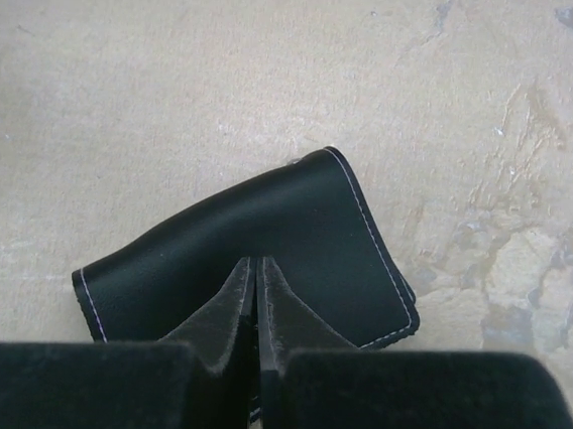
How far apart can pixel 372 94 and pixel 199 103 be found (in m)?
0.071

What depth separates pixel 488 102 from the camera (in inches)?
7.84

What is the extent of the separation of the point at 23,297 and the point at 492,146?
19.2cm

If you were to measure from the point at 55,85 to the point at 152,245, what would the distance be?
67 mm

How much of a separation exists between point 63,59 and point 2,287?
80 millimetres

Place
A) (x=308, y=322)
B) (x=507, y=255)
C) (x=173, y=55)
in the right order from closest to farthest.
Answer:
(x=308, y=322), (x=173, y=55), (x=507, y=255)

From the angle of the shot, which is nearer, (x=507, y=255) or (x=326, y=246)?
(x=326, y=246)

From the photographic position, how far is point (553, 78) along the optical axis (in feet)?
0.698

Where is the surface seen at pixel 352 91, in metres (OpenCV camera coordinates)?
(0.026, -0.050, 0.180)

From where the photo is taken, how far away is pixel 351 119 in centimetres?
17.8

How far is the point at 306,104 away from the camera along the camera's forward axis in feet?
0.568

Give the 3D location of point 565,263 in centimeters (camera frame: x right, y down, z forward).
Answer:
(11.9, 2.1, 19.5)

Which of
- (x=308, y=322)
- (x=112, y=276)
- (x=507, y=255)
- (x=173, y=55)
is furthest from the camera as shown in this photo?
(x=507, y=255)

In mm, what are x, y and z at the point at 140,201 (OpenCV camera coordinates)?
(-50, -4, 148)

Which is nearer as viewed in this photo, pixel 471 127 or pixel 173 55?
pixel 173 55

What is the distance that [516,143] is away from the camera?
0.654ft

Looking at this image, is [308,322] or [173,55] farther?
[173,55]

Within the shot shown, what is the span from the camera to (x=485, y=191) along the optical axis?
19.0 cm

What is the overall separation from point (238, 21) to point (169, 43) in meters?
0.029

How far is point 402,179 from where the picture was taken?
0.588ft

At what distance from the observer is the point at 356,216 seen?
14.9 centimetres

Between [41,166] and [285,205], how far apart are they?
3.26 inches

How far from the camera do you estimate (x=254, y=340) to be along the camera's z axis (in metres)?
0.088
